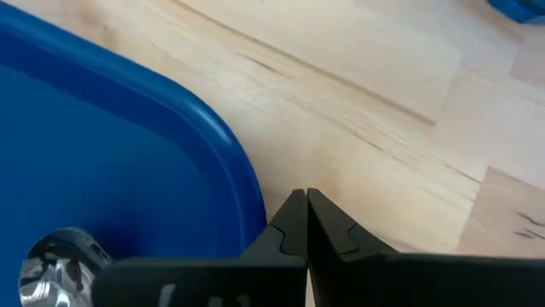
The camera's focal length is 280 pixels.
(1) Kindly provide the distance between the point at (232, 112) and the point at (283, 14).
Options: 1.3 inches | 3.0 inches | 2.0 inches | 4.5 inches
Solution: 2.0 inches
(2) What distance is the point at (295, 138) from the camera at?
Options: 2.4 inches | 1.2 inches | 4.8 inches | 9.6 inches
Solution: 4.8 inches
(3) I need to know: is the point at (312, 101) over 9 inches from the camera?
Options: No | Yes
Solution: No
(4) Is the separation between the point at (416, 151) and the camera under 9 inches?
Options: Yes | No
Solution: Yes
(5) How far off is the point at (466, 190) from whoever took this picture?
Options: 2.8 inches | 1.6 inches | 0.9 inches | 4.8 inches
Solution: 4.8 inches
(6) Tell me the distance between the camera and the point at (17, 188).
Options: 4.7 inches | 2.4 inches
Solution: 4.7 inches
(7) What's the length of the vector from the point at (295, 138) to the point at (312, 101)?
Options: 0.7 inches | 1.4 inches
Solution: 0.7 inches
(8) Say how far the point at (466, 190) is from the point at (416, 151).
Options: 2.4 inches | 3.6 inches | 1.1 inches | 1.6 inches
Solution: 1.1 inches
